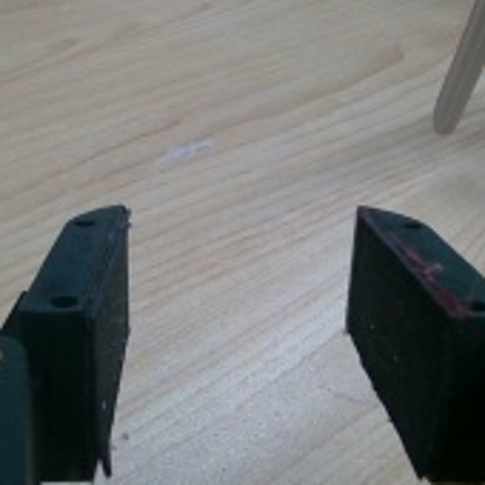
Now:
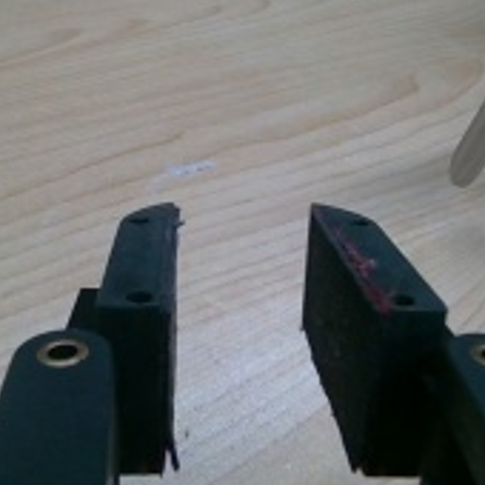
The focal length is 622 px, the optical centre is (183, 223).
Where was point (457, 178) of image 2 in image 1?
[439, 128]
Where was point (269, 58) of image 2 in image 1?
[258, 44]
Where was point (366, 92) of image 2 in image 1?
[353, 65]
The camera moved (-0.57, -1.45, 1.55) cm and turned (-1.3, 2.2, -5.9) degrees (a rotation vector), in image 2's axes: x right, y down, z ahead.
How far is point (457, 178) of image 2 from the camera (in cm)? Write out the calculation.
Same point in image 1: (439, 128)
Lens distortion: small
With the camera's turn undone = (439, 128) rotated by (1.3, -2.2, 5.9) degrees = (421, 140)
Parallax in y = 140 - 178 = -38 px
Pixels from centre = 140 - 223 = -83 px
Depth = (focal length · move down - pixels from centre · move ahead) / parallax = (622 · (-1.45) - (-83) · 1.55) / (-38) = (-901.9 - (-128.65)) / (-38) = -773.25 / (-38) = 20.3 cm
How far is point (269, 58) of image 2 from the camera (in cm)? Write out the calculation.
Same point in image 1: (258, 44)
Lens distortion: small
With the camera's turn undone = (258, 44) rotated by (1.3, -2.2, 5.9) degrees = (253, 37)
Parallax in y = 37 - 58 = -21 px
Pixels from centre = 37 - 223 = -186 px
Depth = (focal length · move down - pixels from centre · move ahead) / parallax = (622 · (-1.45) - (-186) · 1.55) / (-21) = (-901.9 - (-288.3)) / (-21) = -613.6 / (-21) = 29.2 cm
